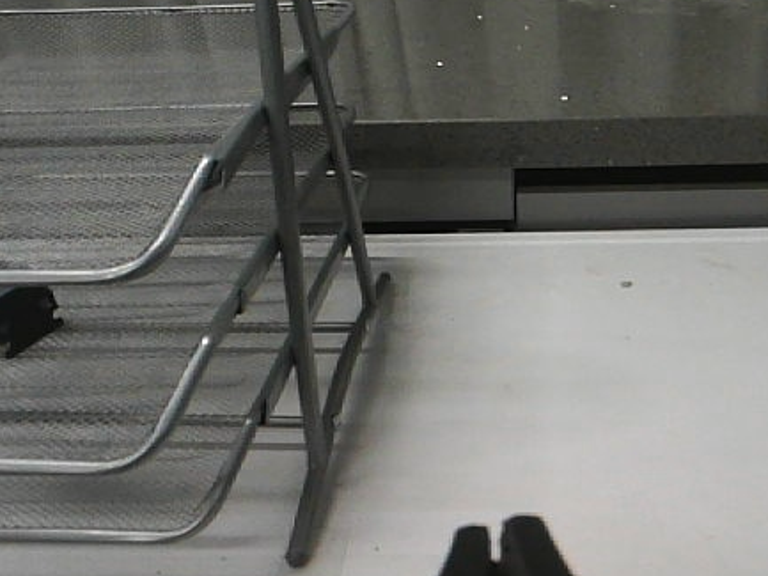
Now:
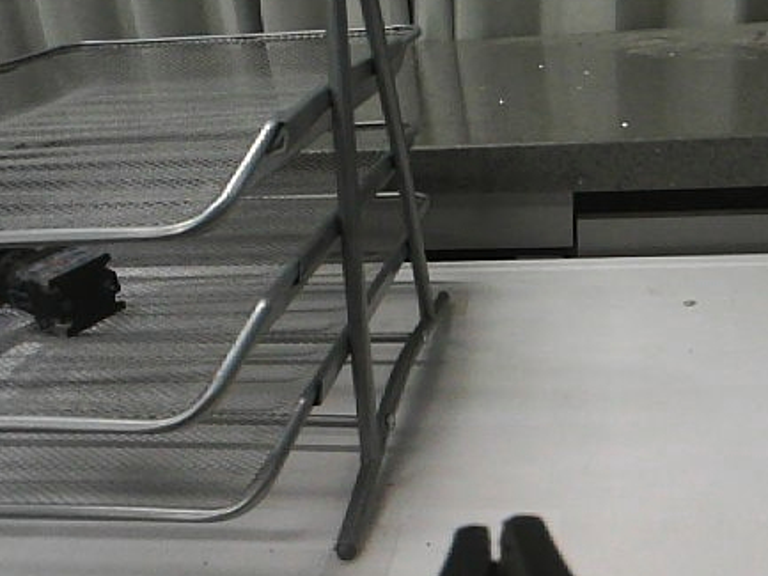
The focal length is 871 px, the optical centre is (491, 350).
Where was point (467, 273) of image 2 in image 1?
[408, 249]
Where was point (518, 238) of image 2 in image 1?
[459, 212]
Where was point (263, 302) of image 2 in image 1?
[205, 338]
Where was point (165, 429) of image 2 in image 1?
[115, 469]
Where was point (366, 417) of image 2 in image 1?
[311, 423]
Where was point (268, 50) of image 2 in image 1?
[198, 23]
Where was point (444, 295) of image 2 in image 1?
[385, 276]
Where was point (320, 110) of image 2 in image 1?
[255, 132]
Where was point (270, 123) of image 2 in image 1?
[206, 155]
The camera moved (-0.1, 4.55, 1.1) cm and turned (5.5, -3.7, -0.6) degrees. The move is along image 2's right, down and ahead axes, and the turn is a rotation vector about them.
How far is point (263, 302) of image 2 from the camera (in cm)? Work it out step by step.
Same point in image 1: (205, 338)
Lens distortion: small
Without the rotation = (205, 338) rotated by (-5.5, 3.7, 0.6) degrees = (265, 419)
Parallax in y = 419 − 302 = 117 px
Pixels from centre = 419 − 350 = 69 px
Depth = (focal length × move down − pixels from centre × move ahead) ÷ parallax = (871 × 4.55 − 69 × 1.1) ÷ 117 = (3963.05 − 75.9) ÷ 117 = 3887.15 ÷ 117 = 33.2 cm
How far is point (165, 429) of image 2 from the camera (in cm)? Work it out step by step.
Same point in image 1: (115, 469)
Lens distortion: small
Without the rotation = (115, 469) rotated by (-5.5, 3.7, 0.6) degrees = (173, 548)
Parallax in y = 548 − 429 = 119 px
Pixels from centre = 548 − 350 = 198 px
Depth = (focal length × move down − pixels from centre × move ahead) ÷ parallax = (871 × 4.55 − 198 × 1.1) ÷ 119 = (3963.05 − 217.8) ÷ 119 = 3745.25 ÷ 119 = 31.5 cm
